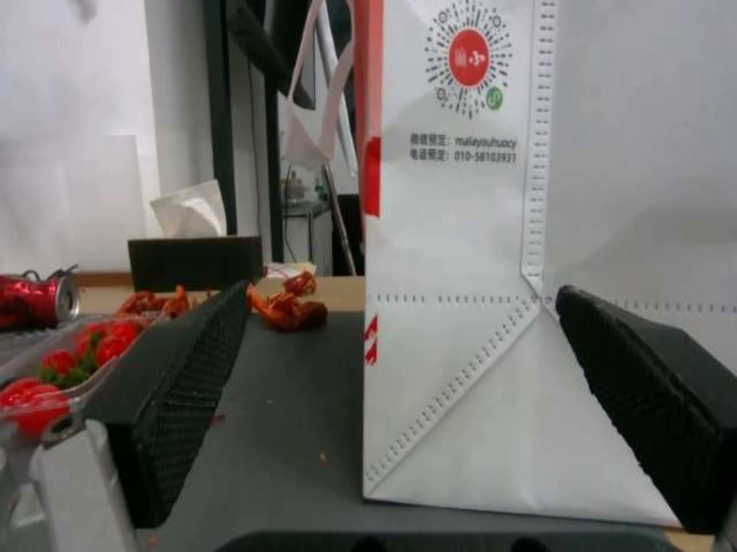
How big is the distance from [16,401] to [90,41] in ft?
2.314

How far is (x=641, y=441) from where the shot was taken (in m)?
0.086

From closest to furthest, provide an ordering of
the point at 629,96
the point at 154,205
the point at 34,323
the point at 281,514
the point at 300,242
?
the point at 629,96 < the point at 281,514 < the point at 34,323 < the point at 154,205 < the point at 300,242

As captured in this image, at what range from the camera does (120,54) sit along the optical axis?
0.766m

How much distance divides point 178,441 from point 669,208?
9.31 inches

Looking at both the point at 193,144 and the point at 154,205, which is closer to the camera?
the point at 154,205

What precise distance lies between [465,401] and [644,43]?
0.168 m

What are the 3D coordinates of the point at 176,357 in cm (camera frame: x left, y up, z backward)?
(4.2, -1.4, -8.0)

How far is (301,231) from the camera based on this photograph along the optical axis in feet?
6.245

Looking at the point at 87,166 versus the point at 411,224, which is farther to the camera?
the point at 87,166

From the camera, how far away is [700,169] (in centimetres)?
18.8

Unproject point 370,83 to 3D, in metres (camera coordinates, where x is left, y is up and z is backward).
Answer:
(-0.001, 0.075, -0.197)

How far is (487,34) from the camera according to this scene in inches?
7.50

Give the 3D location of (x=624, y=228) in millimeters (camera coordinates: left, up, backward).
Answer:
(-140, 18, -200)

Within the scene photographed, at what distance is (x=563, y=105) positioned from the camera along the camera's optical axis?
0.193m

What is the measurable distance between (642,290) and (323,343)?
0.344 metres

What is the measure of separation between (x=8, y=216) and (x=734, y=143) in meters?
1.170

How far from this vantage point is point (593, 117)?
19.2 centimetres

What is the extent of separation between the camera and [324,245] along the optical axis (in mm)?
2450

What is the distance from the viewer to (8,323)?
20.54 inches

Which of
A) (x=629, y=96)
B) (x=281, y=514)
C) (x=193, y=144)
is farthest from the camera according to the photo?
(x=193, y=144)

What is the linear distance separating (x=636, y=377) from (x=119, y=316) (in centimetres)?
57.6
